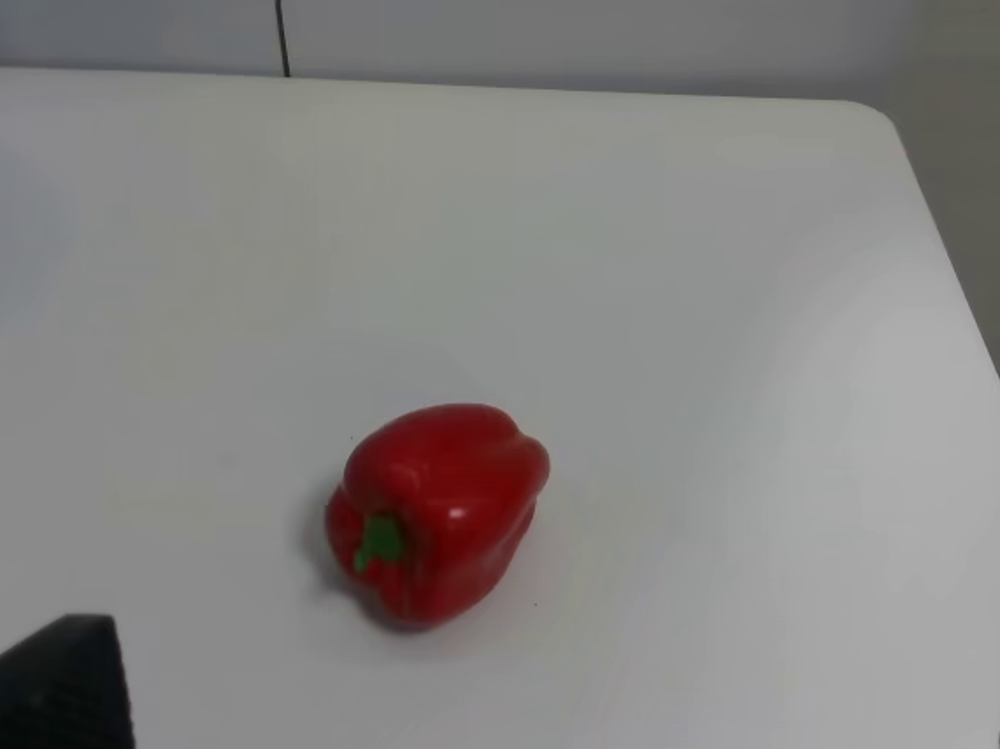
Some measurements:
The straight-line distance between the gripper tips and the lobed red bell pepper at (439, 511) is 256 mm.
